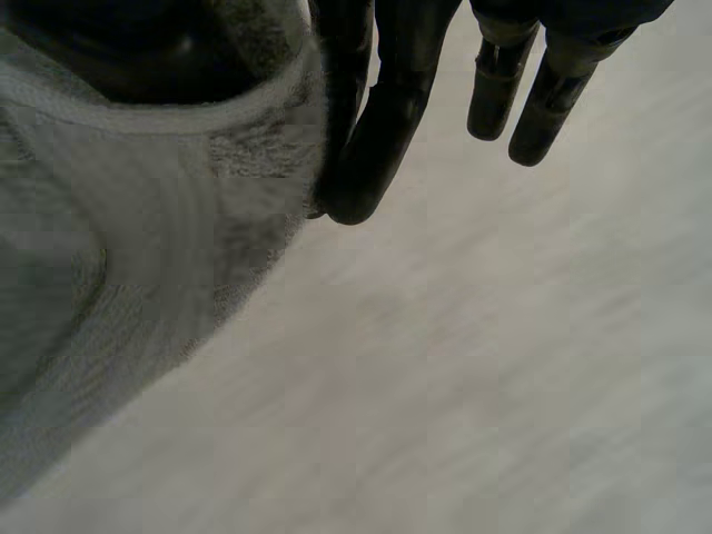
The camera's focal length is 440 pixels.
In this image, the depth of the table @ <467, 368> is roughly 22.0in.
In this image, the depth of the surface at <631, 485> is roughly 21.8in.
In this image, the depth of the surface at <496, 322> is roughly 22.7in.
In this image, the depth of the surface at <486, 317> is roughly 22.7in.
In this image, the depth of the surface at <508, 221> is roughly 24.0in.
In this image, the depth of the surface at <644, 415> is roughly 22.7in.
